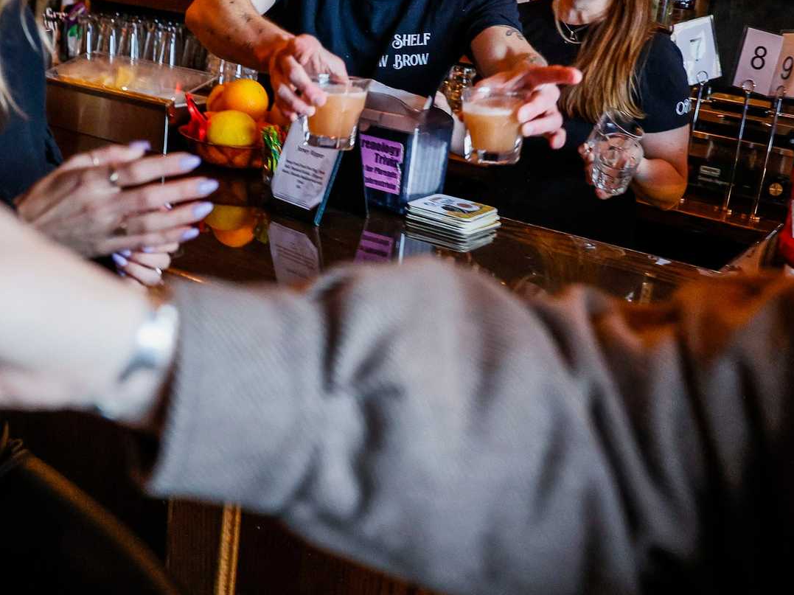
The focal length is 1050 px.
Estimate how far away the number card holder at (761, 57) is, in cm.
281.1
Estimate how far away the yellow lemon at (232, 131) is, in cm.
246.5
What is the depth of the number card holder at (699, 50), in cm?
305.7
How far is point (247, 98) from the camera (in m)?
2.53
